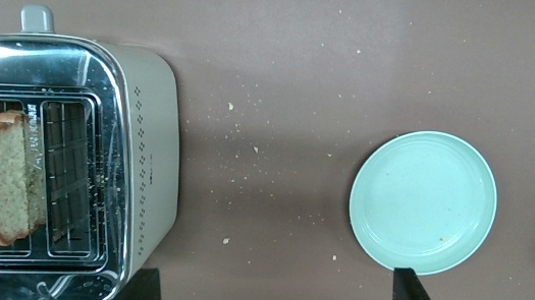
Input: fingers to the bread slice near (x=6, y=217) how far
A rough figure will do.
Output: 27 centimeters.
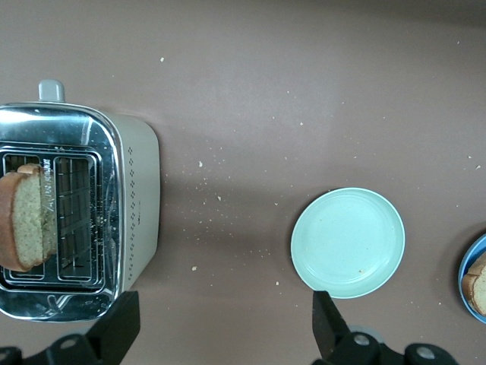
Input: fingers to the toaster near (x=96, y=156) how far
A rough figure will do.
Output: 23 centimeters.
